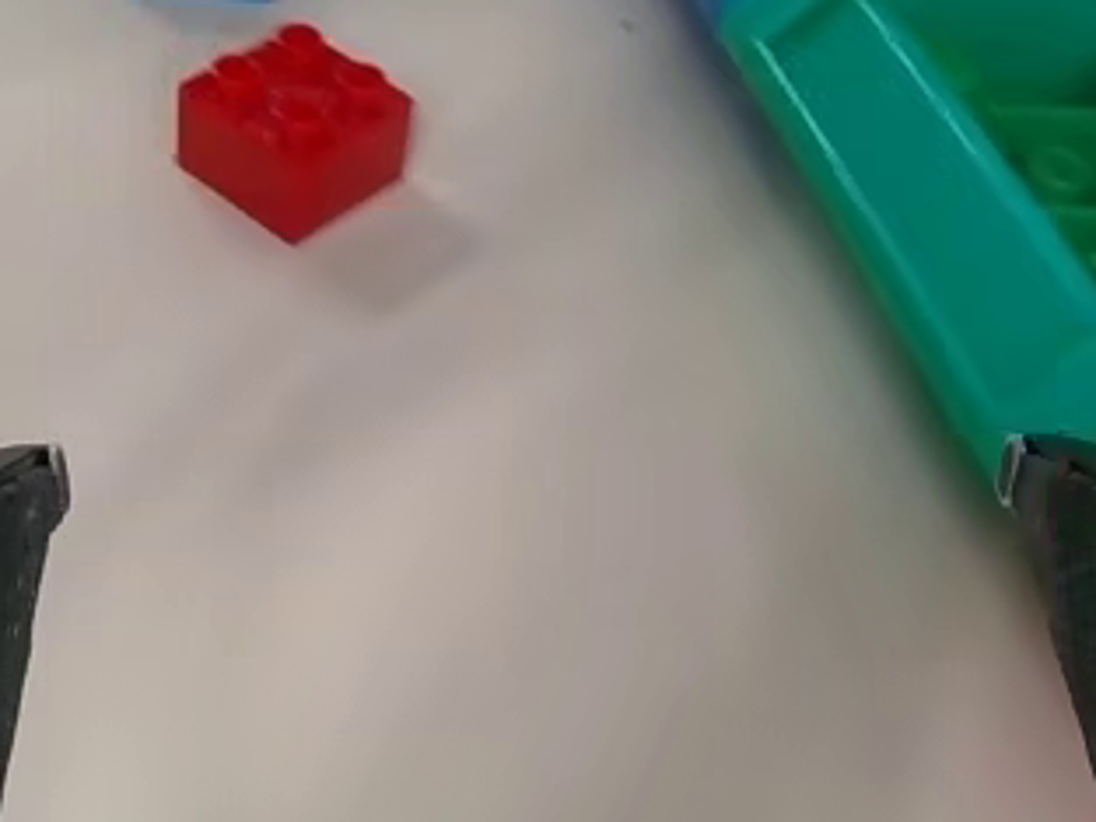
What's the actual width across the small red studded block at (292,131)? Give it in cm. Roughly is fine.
Approximately 4 cm
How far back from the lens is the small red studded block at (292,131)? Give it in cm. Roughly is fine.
Approximately 25 cm
